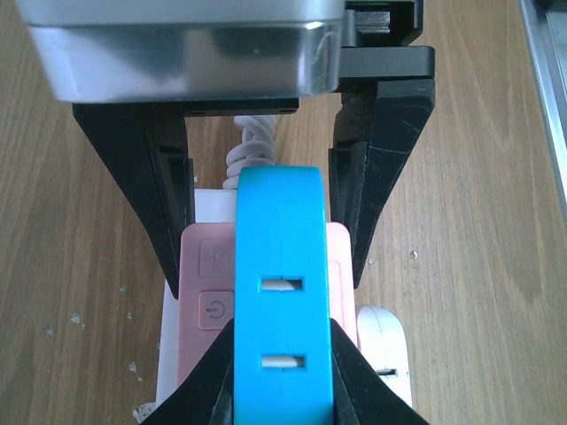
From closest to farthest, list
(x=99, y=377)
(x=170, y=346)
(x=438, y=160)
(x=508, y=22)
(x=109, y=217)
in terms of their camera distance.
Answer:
1. (x=170, y=346)
2. (x=99, y=377)
3. (x=109, y=217)
4. (x=438, y=160)
5. (x=508, y=22)

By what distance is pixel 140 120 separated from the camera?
98 millimetres

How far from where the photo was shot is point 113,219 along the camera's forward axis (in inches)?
8.24

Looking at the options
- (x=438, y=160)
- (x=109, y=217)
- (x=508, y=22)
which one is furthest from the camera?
(x=508, y=22)

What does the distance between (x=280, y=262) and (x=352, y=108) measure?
0.261 feet

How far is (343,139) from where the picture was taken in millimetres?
131

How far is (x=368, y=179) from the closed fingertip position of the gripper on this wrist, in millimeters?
58

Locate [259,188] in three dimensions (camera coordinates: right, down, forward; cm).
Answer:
(-0.4, -0.5, 6.6)

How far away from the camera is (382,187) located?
11.7cm

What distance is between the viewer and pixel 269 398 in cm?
5.5

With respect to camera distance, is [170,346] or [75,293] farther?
[75,293]

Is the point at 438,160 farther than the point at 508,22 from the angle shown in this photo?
No

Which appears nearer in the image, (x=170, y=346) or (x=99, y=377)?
(x=170, y=346)

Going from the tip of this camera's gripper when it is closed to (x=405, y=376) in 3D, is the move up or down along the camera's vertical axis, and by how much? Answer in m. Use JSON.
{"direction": "down", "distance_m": 0.020}

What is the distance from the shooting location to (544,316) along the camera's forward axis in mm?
211

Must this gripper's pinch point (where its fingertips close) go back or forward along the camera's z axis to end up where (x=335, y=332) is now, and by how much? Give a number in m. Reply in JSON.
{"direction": "back", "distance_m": 0.021}

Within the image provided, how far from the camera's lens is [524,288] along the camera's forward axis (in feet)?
0.706

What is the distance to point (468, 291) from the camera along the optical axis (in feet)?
0.696

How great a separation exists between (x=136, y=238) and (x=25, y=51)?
0.508 ft

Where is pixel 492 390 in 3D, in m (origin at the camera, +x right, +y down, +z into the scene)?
(0.121, 0.100, 0.199)

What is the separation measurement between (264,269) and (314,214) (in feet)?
0.044

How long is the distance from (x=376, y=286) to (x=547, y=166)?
15.1 centimetres

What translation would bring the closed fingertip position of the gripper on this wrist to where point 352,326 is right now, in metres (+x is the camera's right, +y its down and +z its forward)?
(0.022, 0.002, 0.019)

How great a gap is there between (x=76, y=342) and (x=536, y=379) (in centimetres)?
26.5

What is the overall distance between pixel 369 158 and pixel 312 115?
13.4 centimetres

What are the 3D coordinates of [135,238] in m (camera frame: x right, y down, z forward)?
(-0.088, 0.013, 0.207)

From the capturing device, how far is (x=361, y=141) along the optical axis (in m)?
0.113
